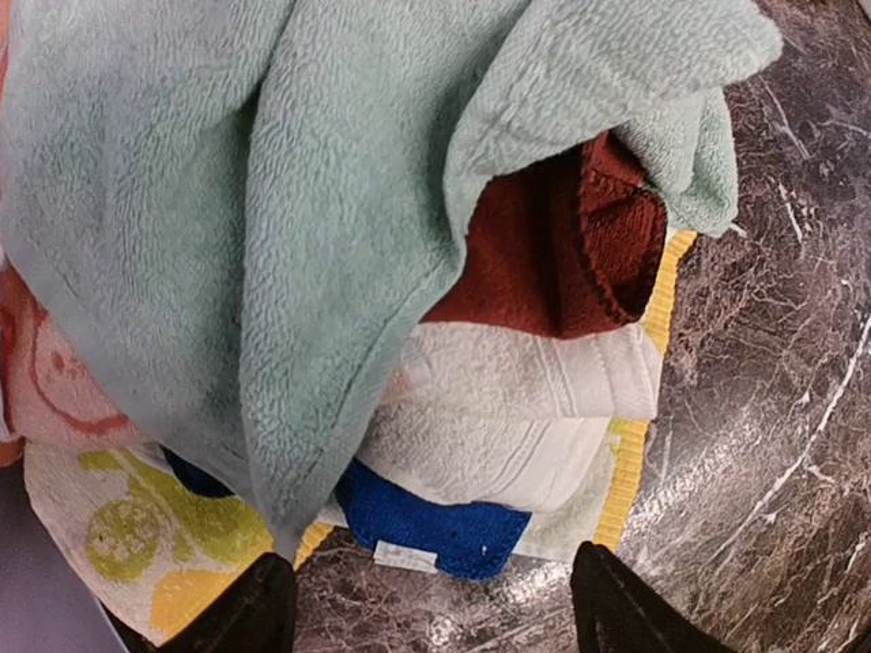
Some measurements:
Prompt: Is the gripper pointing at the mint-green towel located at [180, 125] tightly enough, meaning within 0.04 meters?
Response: no

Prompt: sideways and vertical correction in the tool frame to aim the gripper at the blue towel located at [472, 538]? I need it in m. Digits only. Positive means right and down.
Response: 0.017, 0.058

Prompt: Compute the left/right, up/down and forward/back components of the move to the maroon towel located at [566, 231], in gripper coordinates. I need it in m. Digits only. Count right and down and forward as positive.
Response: 0.035, -0.062, 0.056

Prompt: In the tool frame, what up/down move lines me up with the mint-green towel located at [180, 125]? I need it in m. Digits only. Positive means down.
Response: -0.092

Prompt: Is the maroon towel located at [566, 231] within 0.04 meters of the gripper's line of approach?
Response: no

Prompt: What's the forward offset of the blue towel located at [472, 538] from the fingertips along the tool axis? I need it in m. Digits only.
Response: 0.060

